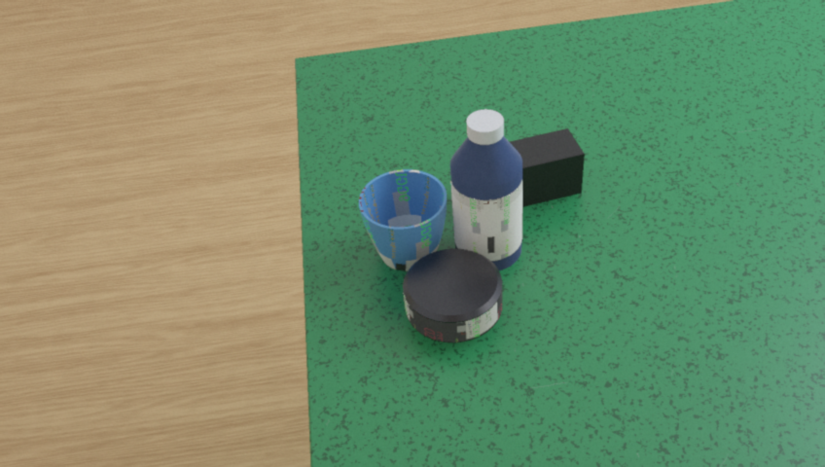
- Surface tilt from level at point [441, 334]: 90°
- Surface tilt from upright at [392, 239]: 7°
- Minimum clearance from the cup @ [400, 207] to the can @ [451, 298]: 0.6 centimeters
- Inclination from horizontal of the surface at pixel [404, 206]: 77°
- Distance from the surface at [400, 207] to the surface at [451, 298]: 13.2 centimeters
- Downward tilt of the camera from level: 44°
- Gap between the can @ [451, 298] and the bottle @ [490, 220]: 0.5 centimeters
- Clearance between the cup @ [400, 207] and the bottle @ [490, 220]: 0.5 centimeters
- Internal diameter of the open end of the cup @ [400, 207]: 7.4 centimeters
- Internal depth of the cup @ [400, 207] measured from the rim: 5.9 centimeters
